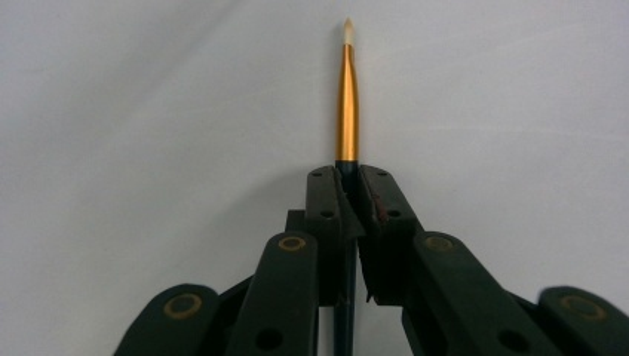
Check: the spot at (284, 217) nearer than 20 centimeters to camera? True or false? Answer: true
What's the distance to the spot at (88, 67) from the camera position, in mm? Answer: 103 millimeters
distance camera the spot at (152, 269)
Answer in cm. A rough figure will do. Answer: 11 centimeters
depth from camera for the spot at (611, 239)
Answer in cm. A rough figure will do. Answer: 11 centimeters
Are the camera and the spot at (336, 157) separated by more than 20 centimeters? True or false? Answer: false
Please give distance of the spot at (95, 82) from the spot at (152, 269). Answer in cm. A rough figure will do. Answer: 6 centimeters
